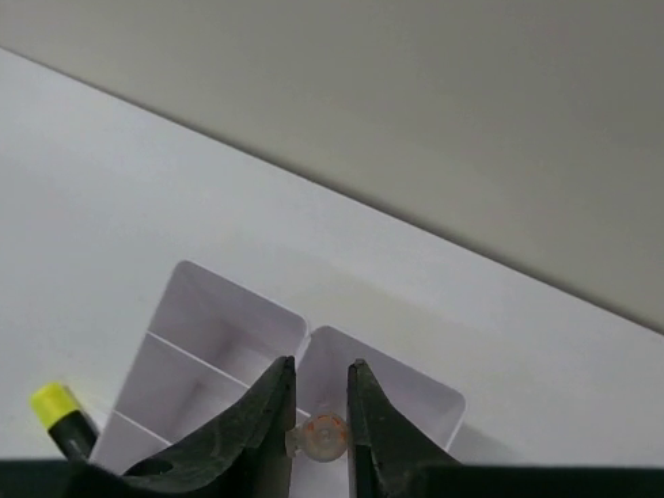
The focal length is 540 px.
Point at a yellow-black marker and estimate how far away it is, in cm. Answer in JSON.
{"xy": [65, 422], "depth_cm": 40.6}
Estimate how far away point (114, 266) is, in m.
0.48
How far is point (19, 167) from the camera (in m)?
0.53
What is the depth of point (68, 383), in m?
0.43
